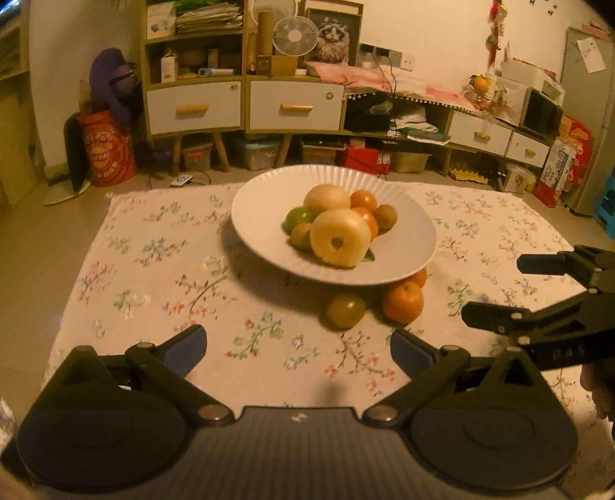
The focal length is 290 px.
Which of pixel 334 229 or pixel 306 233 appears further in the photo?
pixel 306 233

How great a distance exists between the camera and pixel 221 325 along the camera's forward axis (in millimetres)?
218

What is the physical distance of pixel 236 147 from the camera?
1.145 meters

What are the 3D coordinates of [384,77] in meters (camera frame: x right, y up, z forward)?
(0.368, 0.791, 0.990)

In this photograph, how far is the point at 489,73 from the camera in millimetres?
1128

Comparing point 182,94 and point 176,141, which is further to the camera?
point 176,141

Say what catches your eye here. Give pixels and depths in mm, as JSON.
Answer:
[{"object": "red drum", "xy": [108, 150], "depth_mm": 950}, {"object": "greenish fruit", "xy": [345, 310], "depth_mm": 219}, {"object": "white fluted plate", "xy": [261, 215], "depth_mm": 293}, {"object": "floral tablecloth", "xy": [154, 292], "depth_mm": 232}]

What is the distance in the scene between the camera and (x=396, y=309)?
225mm

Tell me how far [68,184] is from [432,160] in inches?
75.12

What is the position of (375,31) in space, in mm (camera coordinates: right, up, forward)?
(370, 1114, 1002)

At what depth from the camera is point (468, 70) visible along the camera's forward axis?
1.150 meters

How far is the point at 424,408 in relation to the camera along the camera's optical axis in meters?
0.058

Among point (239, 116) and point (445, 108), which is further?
point (445, 108)

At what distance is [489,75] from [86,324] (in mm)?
1988

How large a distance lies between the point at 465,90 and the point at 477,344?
1.684m

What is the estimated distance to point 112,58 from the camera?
0.734 m

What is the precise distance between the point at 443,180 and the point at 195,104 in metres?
1.224

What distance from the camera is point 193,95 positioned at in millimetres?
875
